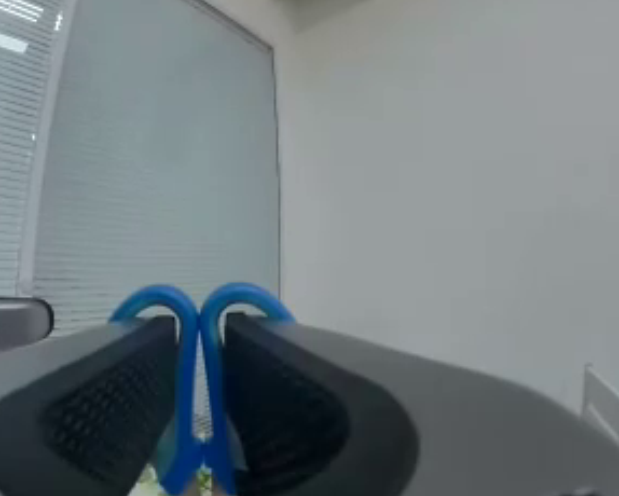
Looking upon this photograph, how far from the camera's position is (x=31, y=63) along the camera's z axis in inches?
21.83

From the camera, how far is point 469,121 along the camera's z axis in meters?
1.374

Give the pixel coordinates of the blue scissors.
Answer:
(199, 352)

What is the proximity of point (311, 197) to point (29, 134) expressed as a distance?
4.509 ft

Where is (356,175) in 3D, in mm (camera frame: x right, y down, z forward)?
(238, -342, 1625)

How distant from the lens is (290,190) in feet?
5.284

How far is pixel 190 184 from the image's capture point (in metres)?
1.085

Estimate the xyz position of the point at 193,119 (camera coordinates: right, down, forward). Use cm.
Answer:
(-41.3, -46.5, 108.1)

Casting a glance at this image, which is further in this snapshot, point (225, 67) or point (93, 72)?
point (225, 67)

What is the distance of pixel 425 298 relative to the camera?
1.465m

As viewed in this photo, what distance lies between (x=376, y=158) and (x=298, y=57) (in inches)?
30.99

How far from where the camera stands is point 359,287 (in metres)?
1.600

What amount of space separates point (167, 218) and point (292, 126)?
920mm

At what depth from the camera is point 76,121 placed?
2.280ft

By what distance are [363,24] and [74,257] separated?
1.807 meters

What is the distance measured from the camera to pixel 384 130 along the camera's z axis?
1560 mm

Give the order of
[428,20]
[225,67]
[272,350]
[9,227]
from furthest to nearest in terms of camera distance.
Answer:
[428,20]
[225,67]
[9,227]
[272,350]

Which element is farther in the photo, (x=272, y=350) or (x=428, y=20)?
(x=428, y=20)
